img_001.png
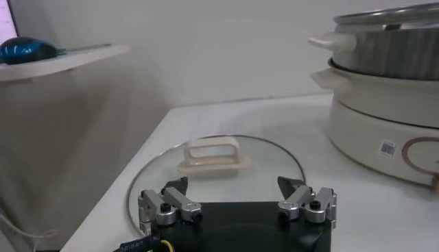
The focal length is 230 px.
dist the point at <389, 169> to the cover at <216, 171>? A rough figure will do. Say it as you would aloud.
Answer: Twenty-five centimetres
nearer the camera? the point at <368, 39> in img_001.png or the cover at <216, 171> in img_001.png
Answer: The point at <368, 39> in img_001.png
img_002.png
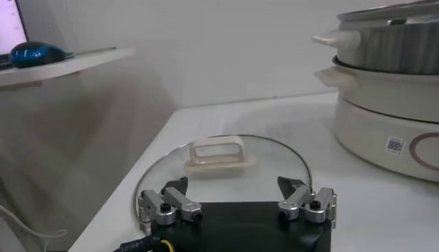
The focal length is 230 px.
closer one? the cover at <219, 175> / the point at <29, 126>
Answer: The cover at <219, 175>
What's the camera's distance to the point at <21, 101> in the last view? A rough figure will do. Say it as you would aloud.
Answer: Seventy-six centimetres
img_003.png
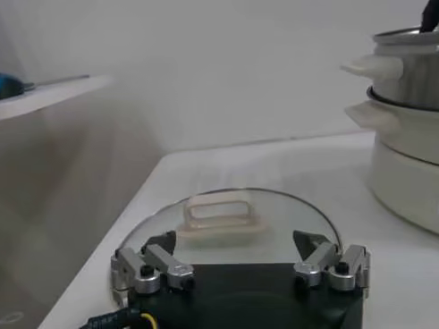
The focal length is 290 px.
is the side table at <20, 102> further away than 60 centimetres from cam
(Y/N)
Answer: N
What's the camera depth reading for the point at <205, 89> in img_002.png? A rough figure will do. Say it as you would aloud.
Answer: Seventy-one centimetres
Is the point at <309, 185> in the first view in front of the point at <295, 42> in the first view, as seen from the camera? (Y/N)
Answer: Y
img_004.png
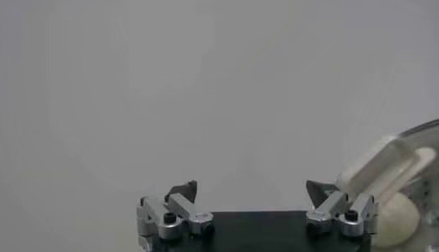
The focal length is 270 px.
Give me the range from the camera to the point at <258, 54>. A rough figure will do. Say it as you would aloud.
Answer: Fifty-eight centimetres
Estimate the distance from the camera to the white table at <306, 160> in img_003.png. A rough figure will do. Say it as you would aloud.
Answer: Fifty-eight centimetres
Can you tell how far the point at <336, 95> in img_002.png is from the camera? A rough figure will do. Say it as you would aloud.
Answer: Sixty-five centimetres
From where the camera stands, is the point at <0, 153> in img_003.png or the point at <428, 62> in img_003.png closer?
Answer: The point at <428, 62> in img_003.png
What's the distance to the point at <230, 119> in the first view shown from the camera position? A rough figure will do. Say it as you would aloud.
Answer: Fifty-nine centimetres
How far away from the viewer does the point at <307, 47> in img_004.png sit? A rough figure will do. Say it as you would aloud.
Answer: Fifty-nine centimetres
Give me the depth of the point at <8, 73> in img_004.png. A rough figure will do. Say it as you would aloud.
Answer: Fifty-eight centimetres
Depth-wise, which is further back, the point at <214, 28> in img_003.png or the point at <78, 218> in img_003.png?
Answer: The point at <78, 218> in img_003.png
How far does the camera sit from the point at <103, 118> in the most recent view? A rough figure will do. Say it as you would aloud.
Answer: Fifty-eight centimetres
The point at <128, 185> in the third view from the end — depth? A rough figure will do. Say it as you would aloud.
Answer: Thirty-nine centimetres
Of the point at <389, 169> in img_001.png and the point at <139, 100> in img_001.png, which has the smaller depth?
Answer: The point at <389, 169> in img_001.png
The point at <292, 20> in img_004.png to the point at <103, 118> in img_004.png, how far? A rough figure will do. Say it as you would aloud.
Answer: Forty-six centimetres
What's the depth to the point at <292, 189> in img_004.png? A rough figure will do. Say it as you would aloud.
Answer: Fifty-nine centimetres
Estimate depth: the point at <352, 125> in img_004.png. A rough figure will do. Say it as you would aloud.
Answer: Fifty-nine centimetres
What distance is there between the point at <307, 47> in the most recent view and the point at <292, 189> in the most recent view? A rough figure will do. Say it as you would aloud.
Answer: Thirty-one centimetres
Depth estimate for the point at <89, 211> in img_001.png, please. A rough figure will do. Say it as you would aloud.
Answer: Ninety-five centimetres
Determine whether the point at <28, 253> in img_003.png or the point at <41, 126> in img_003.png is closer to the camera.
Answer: The point at <41, 126> in img_003.png
